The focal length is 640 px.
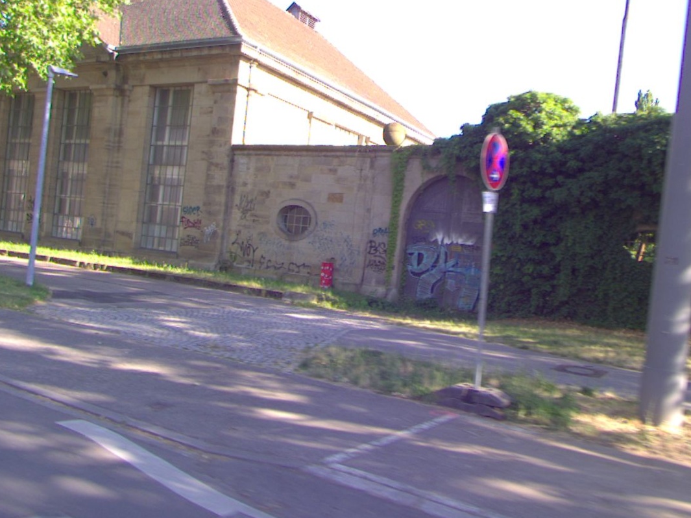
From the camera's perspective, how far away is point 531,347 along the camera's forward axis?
1190cm

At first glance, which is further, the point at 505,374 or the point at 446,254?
the point at 446,254

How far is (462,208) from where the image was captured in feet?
62.0

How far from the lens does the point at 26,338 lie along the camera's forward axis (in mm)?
9687

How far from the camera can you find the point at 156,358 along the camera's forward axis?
28.9 feet

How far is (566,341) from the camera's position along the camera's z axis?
13.0 m

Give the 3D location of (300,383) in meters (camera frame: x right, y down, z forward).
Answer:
(-0.54, 1.45, 7.77)

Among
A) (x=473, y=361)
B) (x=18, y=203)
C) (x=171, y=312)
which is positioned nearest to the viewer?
(x=473, y=361)

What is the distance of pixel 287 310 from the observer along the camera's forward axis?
15.7 metres

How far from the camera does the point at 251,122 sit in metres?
24.3

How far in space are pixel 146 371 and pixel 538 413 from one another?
4.69 m

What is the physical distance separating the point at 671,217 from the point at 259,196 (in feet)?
57.5

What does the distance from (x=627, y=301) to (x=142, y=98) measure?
783 inches

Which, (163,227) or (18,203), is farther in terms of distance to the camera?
(18,203)

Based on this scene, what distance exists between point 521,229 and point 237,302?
764 cm

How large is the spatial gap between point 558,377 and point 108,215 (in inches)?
873

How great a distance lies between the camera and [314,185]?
21536 mm

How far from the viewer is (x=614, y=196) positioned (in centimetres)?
1531

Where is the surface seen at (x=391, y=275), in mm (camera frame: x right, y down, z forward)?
(1441, 511, 19684)

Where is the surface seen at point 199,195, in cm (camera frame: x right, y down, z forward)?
(-534, -224, 2433)

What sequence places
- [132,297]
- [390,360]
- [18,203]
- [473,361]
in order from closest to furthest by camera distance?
[390,360], [473,361], [132,297], [18,203]

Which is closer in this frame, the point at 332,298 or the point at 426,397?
the point at 426,397

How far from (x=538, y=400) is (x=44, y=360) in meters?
6.11
